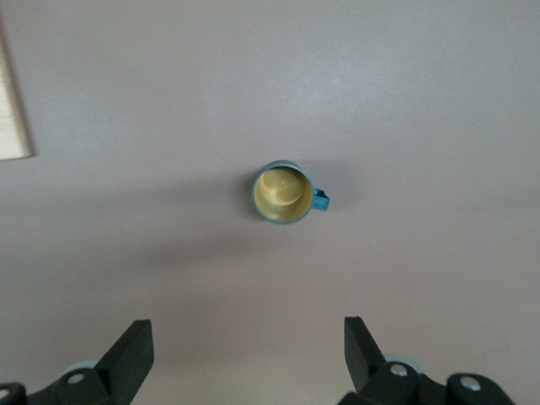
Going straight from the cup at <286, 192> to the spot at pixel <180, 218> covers 18.2 centimetres.
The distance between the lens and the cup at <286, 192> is 53.0 centimetres.
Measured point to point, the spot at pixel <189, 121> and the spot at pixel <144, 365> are 42.6 centimetres apart.
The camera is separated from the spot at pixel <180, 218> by 54.5 centimetres.
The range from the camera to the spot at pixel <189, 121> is 51.0 centimetres.
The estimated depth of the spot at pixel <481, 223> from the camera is 53.1 centimetres.
